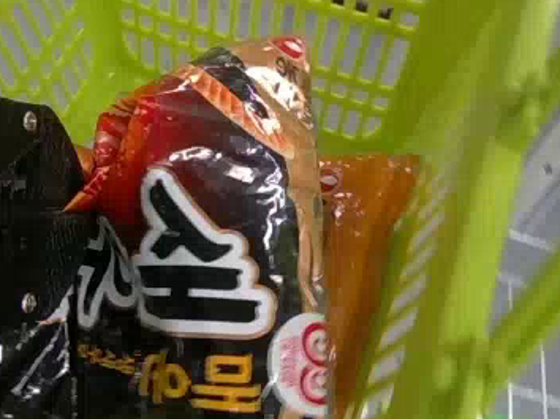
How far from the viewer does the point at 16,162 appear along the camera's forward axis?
143mm

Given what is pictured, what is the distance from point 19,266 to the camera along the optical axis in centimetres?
14.3

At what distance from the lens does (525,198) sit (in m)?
0.422

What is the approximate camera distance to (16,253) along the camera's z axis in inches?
5.61

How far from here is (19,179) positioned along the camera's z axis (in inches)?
5.69
